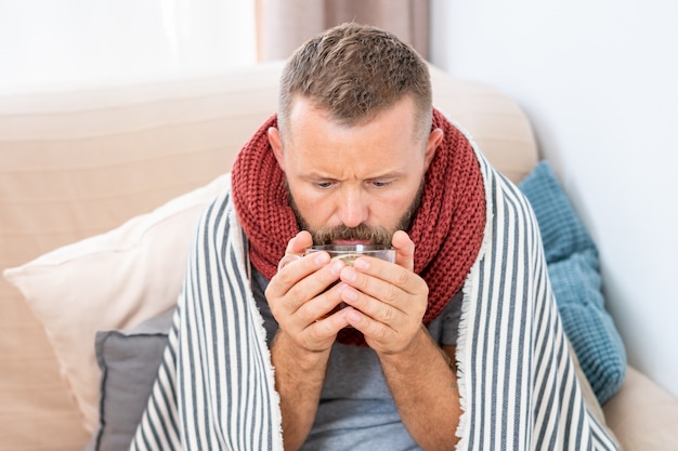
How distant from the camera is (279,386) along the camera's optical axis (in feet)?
3.99

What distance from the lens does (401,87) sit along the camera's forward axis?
1.13m

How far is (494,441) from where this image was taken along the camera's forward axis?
1.17 m

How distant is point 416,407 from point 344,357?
0.18 m

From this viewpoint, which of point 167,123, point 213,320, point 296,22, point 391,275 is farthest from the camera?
point 296,22

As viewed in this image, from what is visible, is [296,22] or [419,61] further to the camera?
[296,22]

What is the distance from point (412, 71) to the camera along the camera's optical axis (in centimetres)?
115

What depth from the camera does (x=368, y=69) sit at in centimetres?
112

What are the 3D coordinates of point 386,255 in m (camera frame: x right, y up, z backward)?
(0.06, -0.04, -1.06)

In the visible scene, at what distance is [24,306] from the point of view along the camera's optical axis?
1599 millimetres

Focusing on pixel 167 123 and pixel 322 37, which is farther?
pixel 167 123

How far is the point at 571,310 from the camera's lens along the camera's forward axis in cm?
148

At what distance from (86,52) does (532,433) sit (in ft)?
5.19

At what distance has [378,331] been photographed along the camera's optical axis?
1.07 m

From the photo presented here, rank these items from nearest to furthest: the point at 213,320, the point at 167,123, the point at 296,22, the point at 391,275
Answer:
1. the point at 391,275
2. the point at 213,320
3. the point at 167,123
4. the point at 296,22

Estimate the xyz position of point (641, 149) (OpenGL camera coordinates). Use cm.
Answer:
(51, 13, -138)

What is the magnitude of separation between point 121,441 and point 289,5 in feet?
4.01

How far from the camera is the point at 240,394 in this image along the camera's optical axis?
50.6 inches

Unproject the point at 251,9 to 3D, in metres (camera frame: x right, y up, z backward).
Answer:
(-0.25, 0.61, -2.31)

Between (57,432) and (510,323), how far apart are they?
94 centimetres

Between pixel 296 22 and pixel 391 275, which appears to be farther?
pixel 296 22

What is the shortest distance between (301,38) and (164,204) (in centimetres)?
75

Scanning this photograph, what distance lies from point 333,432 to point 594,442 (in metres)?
0.41
